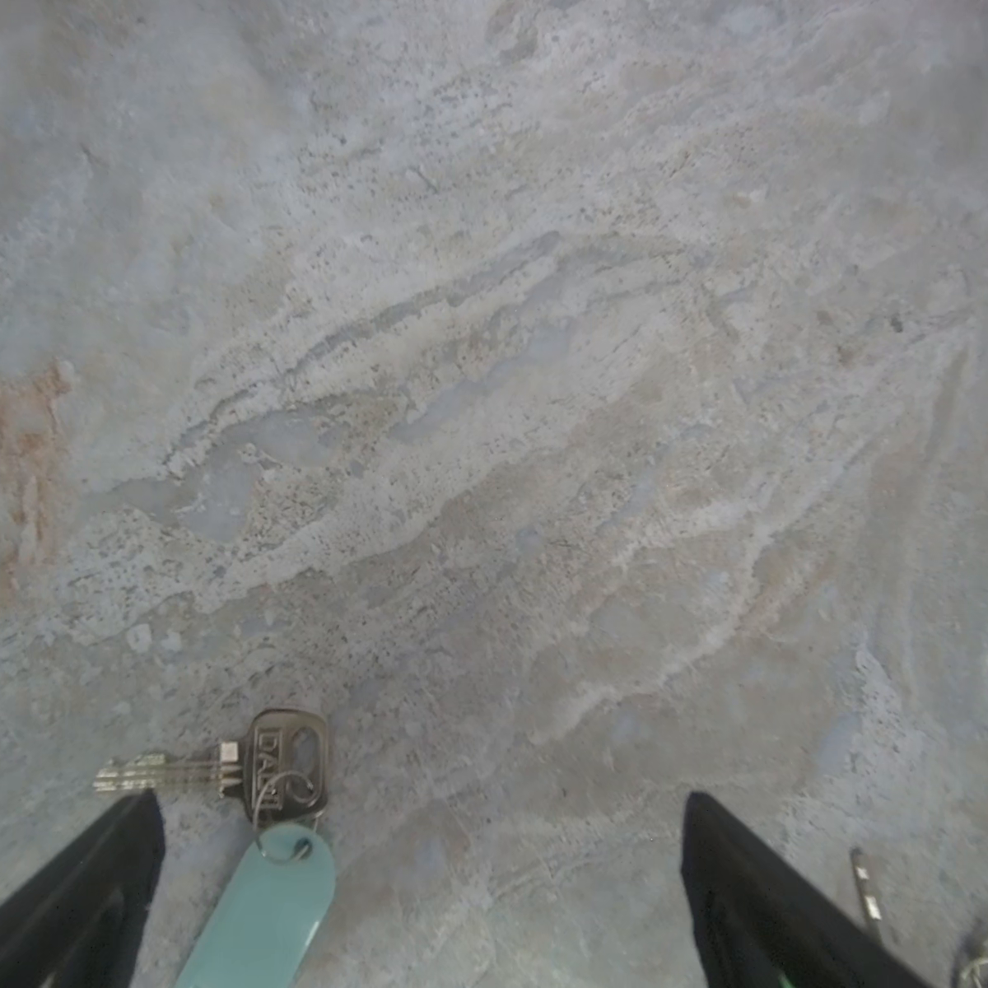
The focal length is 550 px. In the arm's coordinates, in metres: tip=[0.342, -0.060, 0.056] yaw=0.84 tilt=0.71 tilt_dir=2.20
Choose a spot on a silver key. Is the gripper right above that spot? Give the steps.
Silver key: at (287, 761)
Going straight down, the gripper lands at: (387, 761)
Offset right in the picture ≈ -0.024 m
Offset up in the picture ≈ 0.001 m
Picture right, in the arm's axes = (cos(yaw), sin(yaw)) = (cos(0.84), sin(0.84)) = (0.667, 0.745)
Picture up, in the arm's axes = (-sin(yaw), cos(yaw)) = (-0.745, 0.667)
Move = offset right · picture right + offset up · picture up = -0.024 · (0.667, 0.745) + 0.001 · (-0.745, 0.667) = (-0.017, -0.017) m
Goal = tip + move = (0.342, -0.060) + (-0.017, -0.017) = (0.325, -0.077) m
Distance to move = √((-0.017)² + (-0.017)²) = 0.024 m
Lined up (within 0.02 m)? 0.024 ≥ 0.02, so no
